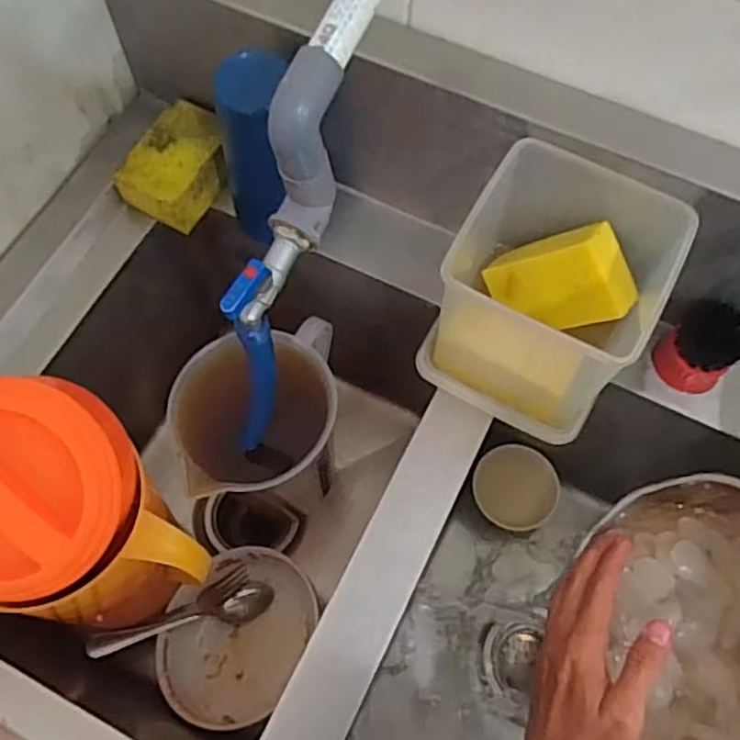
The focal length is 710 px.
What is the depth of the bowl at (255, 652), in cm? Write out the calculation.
Edges: (296, 564), (180, 718)
True span ≈ 19.5 cm
Span in the image = √((296 - 180)² + (718 - 564)²) = 193 px
Distance = focal length × true span / span in the image = 710 × 19.5 / 193 = 71.7 cm
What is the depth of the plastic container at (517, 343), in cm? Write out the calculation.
Edges: (612, 170), (489, 415)
True span ≈ 20.7 cm
Span in the image = √((612 - 489)² + (415 - 170)²) = 274 px
Distance = focal length × true span / span in the image = 710 × 20.7 / 274 = 53.6 cm
